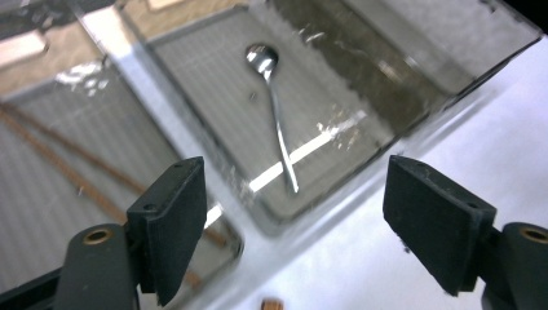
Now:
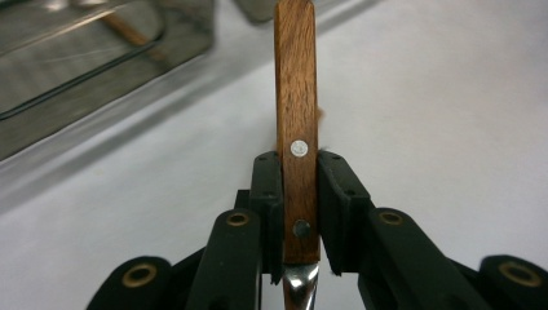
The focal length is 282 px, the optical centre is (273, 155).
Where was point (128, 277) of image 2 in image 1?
on the gripper
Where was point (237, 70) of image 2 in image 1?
[256, 280]
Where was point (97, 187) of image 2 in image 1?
out of view
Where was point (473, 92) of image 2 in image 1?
hidden
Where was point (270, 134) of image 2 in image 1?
out of view
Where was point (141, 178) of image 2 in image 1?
out of view
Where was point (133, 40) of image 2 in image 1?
hidden
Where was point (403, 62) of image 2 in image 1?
[392, 254]
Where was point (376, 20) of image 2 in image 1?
[367, 215]
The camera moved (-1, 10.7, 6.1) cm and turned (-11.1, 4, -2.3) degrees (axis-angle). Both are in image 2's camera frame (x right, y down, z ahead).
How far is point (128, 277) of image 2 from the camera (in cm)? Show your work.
Same point in image 1: it moves with the camera, so can't triangulate
Depth by eye ≈ 5.5 cm
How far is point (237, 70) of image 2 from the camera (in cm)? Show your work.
Same point in image 1: (256, 280)
Lens distortion: small
Without the rotation = (256, 280) rotated by (11.1, -4, 2.3) degrees = (234, 219)
Shift in y = 219 − 70 = 149 px
Pixels from centre = 219 − 155 = 64 px
Depth = (focal length × move down − pixels from centre × move ahead) / shift = (282 × 10.7 − 64 × 6.1) / 149 = (3017.4 − 390.4) / 149 = 2627 / 149 = 17.6 cm
